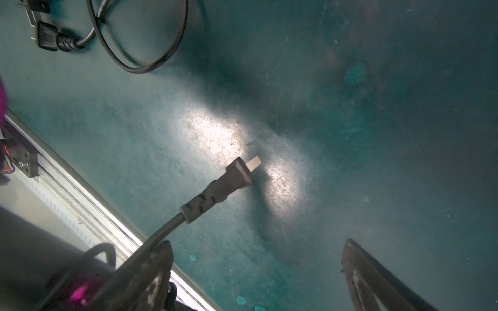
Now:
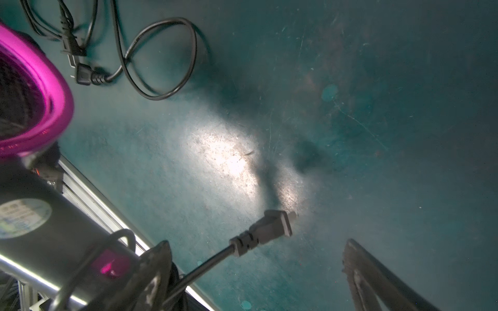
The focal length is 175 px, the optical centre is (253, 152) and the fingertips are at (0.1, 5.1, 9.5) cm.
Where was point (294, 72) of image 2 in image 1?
[312, 45]
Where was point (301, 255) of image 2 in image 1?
[303, 256]
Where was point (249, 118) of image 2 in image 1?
[252, 101]
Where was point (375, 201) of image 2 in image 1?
[394, 205]
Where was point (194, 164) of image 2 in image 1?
[186, 153]
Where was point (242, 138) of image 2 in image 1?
[243, 125]
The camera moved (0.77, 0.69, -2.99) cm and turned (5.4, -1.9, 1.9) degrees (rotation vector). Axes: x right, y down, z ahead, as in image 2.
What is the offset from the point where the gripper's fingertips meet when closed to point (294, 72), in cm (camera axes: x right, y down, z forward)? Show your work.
Match in image 1: (312, 45)
Lens distortion: small
Corrected for the turn = (312, 45) rotated by (-5.4, 1.9, -1.9) degrees = (312, 64)
Disparity in x = 312 − 294 = 18 px
Pixels from centre = 312 − 253 = 59 px
Depth = (focal length × move right − pixels from centre × move ahead) / disparity = (175 × 0.77 − 59 × (-2.99)) / 18 = (134.75 − (-176.41)) / 18 = 311.16 / 18 = 17.3 cm
Right of the camera ≈ 4.0 cm
Down from the camera ≈ -7.3 cm
Offset = (right, down, depth) − fingertips = (4.0, -7.3, 17.3) − (0.1, 5.1, 9.5) = (3.9, -12.4, 7.8) cm
Would closing now pinch that exact spot? no
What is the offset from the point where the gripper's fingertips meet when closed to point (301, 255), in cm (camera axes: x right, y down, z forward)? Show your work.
Match in image 1: (303, 256)
Lens distortion: small
Corrected for the turn = (303, 256) rotated by (-5.4, 1.9, -1.9) degrees = (317, 279)
Disparity in y = 279 − 255 = 24 px
Pixels from centre = 279 − 152 = 127 px
Depth = (focal length × move down − pixels from centre × move ahead) / disparity = (175 × 0.69 − 127 × (-2.99)) / 24 = (120.75 − (-379.73)) / 24 = 500.48 / 24 = 20.9 cm
Right of the camera ≈ 5.7 cm
Down from the camera ≈ 11.5 cm
Offset = (right, down, depth) − fingertips = (5.7, 11.5, 20.9) − (0.1, 5.1, 9.5) = (5.6, 6.4, 11.4) cm
Would closing now pinch that exact spot? no
